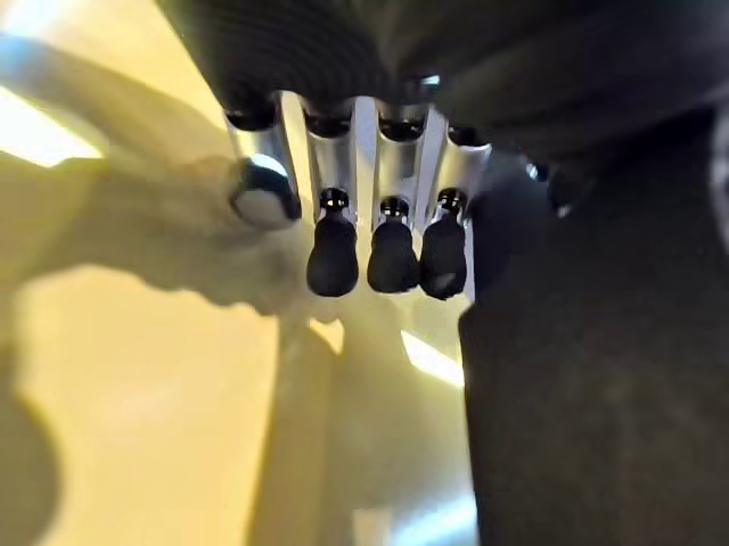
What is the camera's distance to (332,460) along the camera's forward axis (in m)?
0.118

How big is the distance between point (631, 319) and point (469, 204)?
70 mm

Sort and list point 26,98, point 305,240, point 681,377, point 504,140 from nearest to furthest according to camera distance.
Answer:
point 681,377 < point 504,140 < point 26,98 < point 305,240

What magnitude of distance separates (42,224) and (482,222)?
114 millimetres

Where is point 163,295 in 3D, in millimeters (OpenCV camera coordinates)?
(-58, 0, 99)

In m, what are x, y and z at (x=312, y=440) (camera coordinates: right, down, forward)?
(-0.019, 0.048, 0.116)

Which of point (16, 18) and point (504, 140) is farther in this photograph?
point (16, 18)

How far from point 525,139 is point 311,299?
95 mm

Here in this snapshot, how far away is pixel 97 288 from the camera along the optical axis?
8.8cm

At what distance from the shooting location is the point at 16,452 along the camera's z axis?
2.67 inches

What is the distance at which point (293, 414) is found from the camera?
115 millimetres

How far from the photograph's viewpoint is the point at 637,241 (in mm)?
50

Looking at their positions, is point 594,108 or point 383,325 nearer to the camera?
point 594,108

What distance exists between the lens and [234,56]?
6.4cm

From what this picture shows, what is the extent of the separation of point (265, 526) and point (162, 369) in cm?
5.1

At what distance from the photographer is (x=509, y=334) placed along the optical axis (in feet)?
0.213

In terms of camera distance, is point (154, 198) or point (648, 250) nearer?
point (648, 250)

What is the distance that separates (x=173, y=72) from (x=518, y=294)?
0.145 m

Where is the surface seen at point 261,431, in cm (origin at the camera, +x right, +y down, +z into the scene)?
(-3.3, 4.1, 10.5)

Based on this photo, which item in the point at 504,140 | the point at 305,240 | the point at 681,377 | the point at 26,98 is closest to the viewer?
the point at 681,377

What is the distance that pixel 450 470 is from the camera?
153mm

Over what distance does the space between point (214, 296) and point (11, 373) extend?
4.8cm

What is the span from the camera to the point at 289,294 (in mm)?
131
